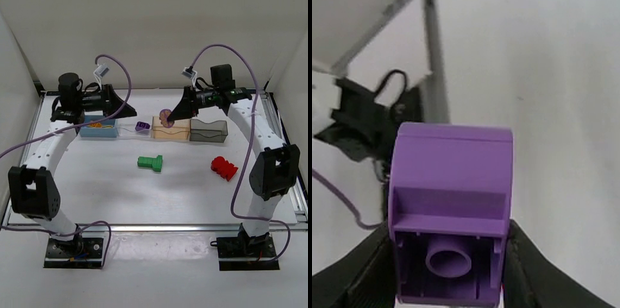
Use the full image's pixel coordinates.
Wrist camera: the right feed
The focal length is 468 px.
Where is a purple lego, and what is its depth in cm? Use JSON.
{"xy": [450, 171], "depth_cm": 12.1}
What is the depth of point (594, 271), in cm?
42.8
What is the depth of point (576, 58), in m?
0.52
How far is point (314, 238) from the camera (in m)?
0.84
